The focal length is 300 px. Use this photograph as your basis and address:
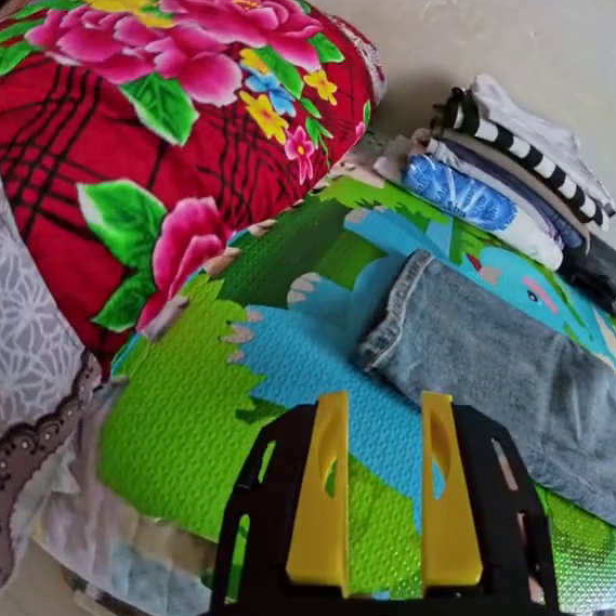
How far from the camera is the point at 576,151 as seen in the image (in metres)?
0.587

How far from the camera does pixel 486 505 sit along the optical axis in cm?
5.5

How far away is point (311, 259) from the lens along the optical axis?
0.351 meters

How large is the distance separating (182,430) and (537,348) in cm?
41.2

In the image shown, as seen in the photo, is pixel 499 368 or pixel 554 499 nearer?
pixel 554 499

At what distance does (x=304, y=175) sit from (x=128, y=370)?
0.319 meters

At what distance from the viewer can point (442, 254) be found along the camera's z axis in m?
0.459

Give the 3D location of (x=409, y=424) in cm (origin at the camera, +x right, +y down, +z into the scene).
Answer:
(8.5, 9.8, 23.4)

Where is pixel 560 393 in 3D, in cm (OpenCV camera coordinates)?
(31.0, 9.1, 27.8)

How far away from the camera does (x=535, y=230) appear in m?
0.543

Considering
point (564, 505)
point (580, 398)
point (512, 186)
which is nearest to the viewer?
point (564, 505)

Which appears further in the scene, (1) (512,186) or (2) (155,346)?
(1) (512,186)

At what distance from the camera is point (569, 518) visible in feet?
0.588

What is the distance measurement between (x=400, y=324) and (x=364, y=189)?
0.372 meters

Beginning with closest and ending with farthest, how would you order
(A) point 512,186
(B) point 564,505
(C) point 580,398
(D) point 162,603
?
(D) point 162,603 → (B) point 564,505 → (C) point 580,398 → (A) point 512,186

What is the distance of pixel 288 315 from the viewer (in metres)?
0.284

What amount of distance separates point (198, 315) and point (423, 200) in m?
0.524

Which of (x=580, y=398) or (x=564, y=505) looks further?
(x=580, y=398)

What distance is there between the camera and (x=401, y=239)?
449 millimetres

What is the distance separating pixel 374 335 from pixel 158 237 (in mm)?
177

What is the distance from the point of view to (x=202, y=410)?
0.209 meters

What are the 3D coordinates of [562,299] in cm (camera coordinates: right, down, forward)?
(52.7, -5.2, 50.2)

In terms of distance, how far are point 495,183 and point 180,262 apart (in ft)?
1.995
